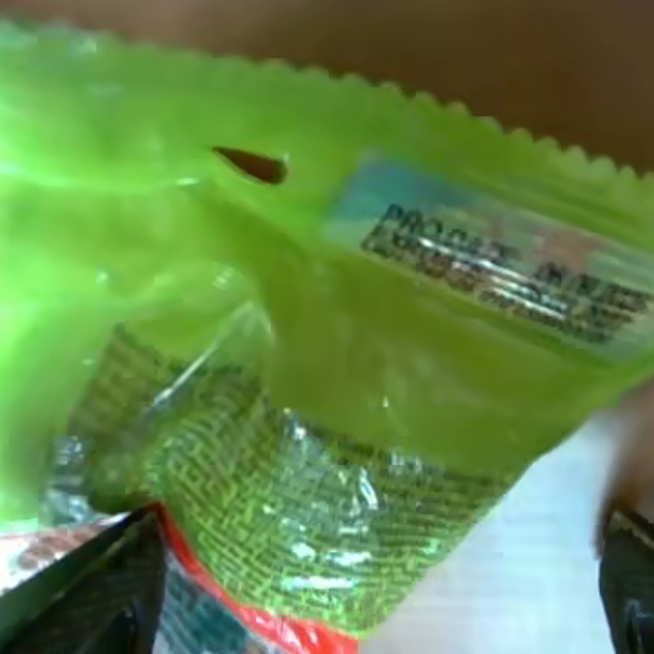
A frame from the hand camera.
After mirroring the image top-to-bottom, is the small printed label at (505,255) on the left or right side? right
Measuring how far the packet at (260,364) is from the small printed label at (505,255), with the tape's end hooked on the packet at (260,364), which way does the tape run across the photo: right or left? right
